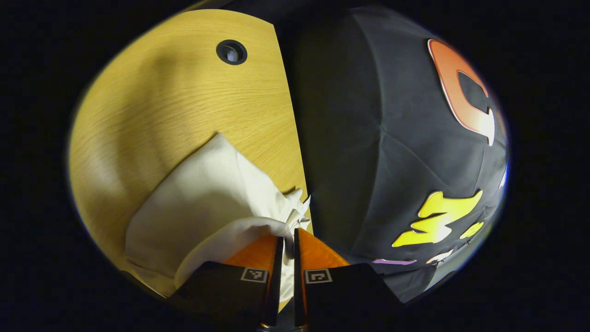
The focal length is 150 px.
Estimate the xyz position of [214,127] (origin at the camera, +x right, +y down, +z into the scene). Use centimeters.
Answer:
(-8.7, -5.1, 13.9)

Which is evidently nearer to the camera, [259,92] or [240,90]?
[240,90]

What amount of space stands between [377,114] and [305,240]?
269mm

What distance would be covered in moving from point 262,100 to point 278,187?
0.572ft

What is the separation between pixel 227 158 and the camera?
0.144m

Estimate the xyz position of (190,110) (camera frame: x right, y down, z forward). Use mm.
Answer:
(-101, -65, 108)

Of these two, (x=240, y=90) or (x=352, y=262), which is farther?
(x=352, y=262)

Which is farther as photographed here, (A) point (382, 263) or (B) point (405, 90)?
(A) point (382, 263)

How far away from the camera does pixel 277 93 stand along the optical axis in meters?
0.237

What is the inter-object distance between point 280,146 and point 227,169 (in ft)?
0.446

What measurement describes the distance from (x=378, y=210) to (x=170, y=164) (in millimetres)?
461

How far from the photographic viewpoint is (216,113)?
138 mm

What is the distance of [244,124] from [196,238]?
0.535 ft

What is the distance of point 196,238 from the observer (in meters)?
0.104

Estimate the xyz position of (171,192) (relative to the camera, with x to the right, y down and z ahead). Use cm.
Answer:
(-10.4, 2.4, 9.3)

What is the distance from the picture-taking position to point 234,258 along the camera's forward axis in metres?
0.080

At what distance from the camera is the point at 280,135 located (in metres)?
0.259

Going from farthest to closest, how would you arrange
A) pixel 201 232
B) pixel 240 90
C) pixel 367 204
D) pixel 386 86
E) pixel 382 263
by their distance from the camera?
1. pixel 382 263
2. pixel 367 204
3. pixel 386 86
4. pixel 240 90
5. pixel 201 232

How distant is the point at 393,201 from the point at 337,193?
16.3 centimetres

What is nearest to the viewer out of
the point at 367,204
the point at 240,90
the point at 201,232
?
the point at 201,232

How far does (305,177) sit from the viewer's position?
0.404 metres

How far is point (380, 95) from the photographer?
0.207 m

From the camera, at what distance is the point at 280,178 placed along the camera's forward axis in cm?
27.1
